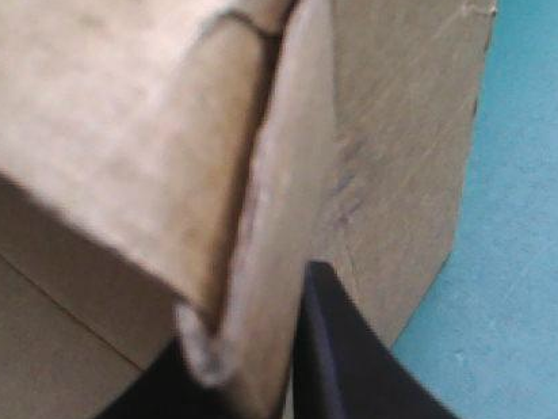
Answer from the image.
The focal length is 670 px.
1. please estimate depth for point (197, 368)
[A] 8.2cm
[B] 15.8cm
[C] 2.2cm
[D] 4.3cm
A
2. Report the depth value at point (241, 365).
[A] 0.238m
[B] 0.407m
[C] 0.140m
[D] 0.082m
D
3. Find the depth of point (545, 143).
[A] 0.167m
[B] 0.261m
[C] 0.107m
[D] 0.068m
B
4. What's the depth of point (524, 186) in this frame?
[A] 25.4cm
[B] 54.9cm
A
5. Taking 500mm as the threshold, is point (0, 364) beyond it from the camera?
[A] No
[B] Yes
A
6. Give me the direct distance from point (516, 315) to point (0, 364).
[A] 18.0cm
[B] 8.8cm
A
